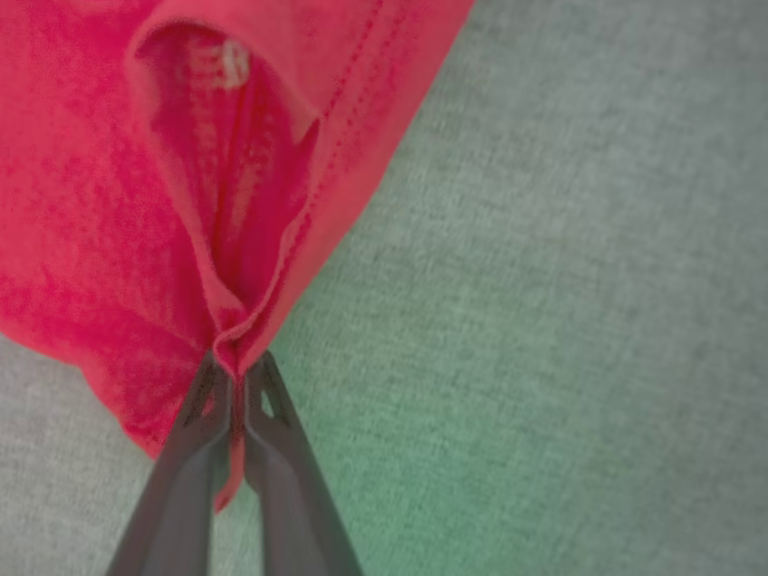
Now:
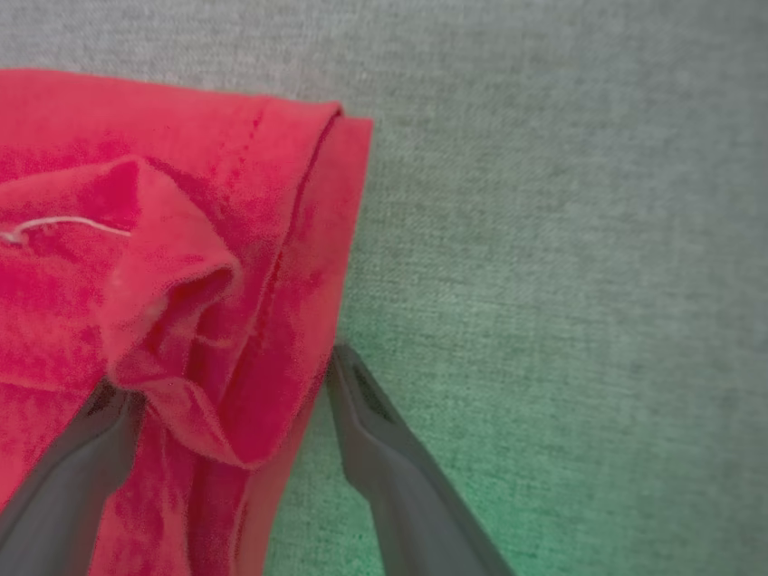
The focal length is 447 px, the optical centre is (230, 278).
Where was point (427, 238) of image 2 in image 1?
[477, 160]
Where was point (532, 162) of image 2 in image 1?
[593, 99]
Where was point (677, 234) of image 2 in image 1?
[700, 194]
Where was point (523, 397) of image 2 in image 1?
[531, 326]
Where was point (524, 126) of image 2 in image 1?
[594, 59]
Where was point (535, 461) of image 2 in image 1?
[527, 384]
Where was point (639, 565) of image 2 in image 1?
[591, 481]
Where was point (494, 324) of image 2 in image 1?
[521, 255]
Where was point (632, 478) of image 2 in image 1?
[604, 408]
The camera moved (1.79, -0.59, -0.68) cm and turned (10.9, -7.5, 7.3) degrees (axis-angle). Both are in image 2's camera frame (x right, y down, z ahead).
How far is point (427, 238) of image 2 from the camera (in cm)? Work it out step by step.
Match in image 1: (477, 160)
Lens distortion: small
Corrected for the turn = (477, 160) rotated by (-10.9, 7.5, -7.3) degrees = (535, 206)
Disparity in x = 535 − 427 = 108 px
Pixels from centre = 535 − 230 = 305 px
Depth = (focal length × move right − pixels from centre × move ahead) ÷ disparity = (447 × 1.79 − 305 × (-0.68)) ÷ 108 = (800.13 − (-207.4)) ÷ 108 = 1007.53 ÷ 108 = 9.3 cm
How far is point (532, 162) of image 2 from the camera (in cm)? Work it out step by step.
Match in image 1: (593, 99)
Lens distortion: too large to triangulate
Depth by eye ≈ 8.9 cm
